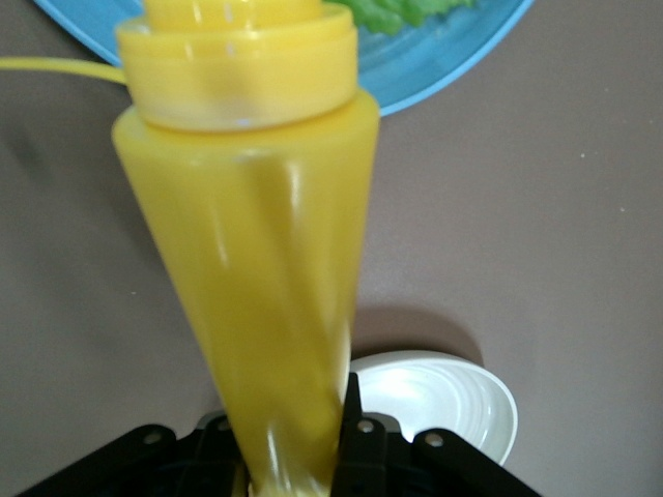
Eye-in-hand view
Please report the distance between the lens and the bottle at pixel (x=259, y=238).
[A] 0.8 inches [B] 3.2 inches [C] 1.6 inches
[B] 3.2 inches
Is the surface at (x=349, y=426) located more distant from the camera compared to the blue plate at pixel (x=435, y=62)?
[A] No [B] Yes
[A] No
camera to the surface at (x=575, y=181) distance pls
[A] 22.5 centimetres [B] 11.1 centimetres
[A] 22.5 centimetres
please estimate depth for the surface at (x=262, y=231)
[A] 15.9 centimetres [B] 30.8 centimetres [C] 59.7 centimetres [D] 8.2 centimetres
[D] 8.2 centimetres
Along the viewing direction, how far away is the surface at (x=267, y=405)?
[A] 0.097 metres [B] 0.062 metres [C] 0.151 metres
[A] 0.097 metres
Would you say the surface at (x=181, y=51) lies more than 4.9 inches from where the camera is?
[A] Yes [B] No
[B] No
